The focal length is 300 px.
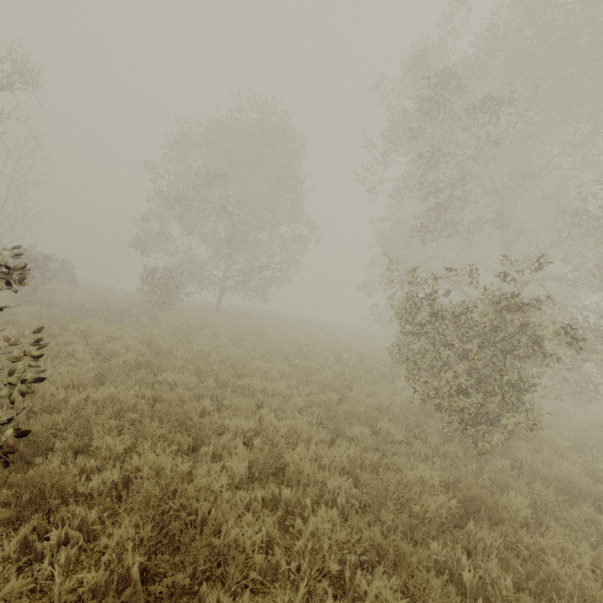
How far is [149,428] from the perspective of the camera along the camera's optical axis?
171 inches

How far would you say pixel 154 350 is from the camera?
357 inches

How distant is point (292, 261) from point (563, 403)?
57.3ft

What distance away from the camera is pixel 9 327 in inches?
359

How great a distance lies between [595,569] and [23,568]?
5.49 meters

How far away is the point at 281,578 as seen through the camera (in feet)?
9.77

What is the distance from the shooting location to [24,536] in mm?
2771

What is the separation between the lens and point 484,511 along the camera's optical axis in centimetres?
412

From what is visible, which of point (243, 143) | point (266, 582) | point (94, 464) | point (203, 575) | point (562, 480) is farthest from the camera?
point (243, 143)

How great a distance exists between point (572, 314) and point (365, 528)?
40.7ft

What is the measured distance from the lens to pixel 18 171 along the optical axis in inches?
789

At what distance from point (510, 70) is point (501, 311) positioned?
44.4ft

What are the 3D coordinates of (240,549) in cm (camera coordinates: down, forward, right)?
(240, 292, -59)

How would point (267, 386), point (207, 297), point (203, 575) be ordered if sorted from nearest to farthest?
point (203, 575), point (267, 386), point (207, 297)

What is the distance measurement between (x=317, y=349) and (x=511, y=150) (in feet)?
41.2

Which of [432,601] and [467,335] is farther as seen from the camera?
[467,335]

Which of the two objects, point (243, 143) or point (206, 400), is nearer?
point (206, 400)

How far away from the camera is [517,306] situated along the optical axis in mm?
5484

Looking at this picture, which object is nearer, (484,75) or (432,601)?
(432,601)

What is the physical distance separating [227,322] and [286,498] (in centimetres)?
1418

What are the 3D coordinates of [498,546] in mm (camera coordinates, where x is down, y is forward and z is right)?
(3072, 3773, 2470)

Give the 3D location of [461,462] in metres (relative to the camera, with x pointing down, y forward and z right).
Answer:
(2.92, 5.48, 2.90)
